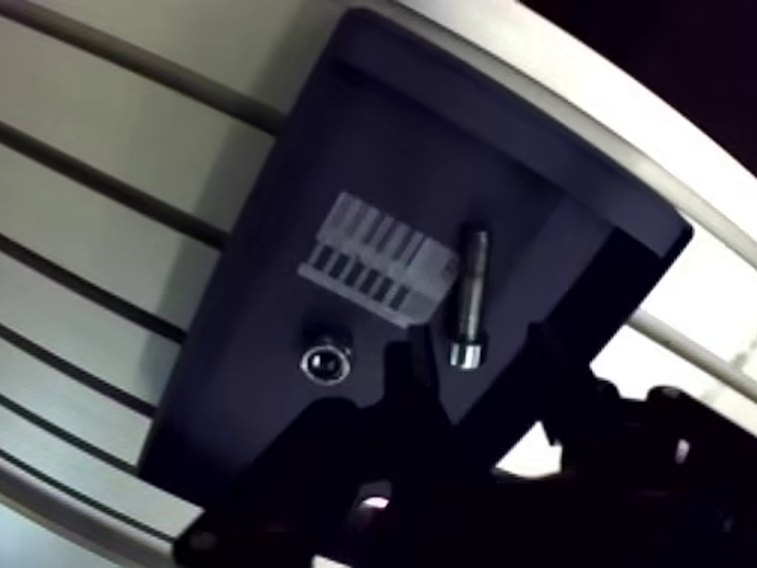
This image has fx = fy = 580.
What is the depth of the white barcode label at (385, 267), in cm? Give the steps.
Physical span ~ 5.0 cm
Edge pixels: (319, 231), (442, 299)
Apparent span = sqrt((442 - 319)**2 + (299 - 231)**2) = 141 px
Depth = focal length * physical span / apparent span = 580 * 5.0 / 141 = 20.6 cm
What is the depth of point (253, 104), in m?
0.19
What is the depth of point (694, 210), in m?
0.20
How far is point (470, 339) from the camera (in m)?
0.20
